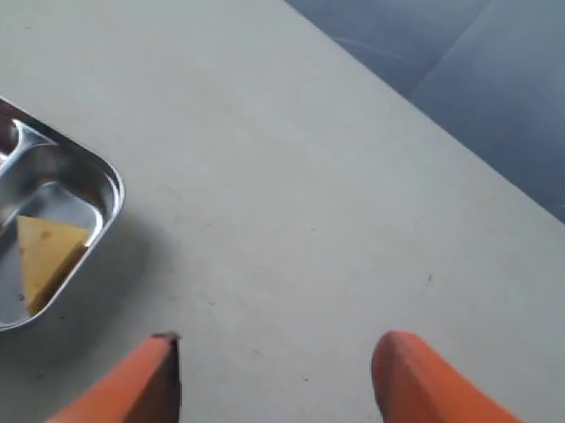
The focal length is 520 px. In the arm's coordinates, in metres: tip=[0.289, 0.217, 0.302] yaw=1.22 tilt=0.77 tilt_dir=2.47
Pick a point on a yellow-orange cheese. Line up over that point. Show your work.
Yellow-orange cheese: pixel (52, 245)
Where the gripper would land: (154, 413)
Offset right in the image ≈ -0.089 m
Offset up in the image ≈ 0.114 m
Image right, in the arm's axes = (cos(yaw), sin(yaw)) = (cos(1.22), sin(1.22)) = (0.344, 0.939)
Image up, in the arm's axes = (-sin(yaw), cos(yaw)) = (-0.939, 0.344)
Move = offset right × image right + offset up × image up = -0.089 × (0.344, 0.939) + 0.114 × (-0.939, 0.344) = (-0.138, -0.044) m
Target = tip + move = (0.289, 0.217) + (-0.138, -0.044) = (0.151, 0.173) m
Distance to move = √((-0.138)² + (-0.044)²) = 0.145 m
Lined up before moving (within 0.02 m)? 0.145 ≥ 0.02, so no
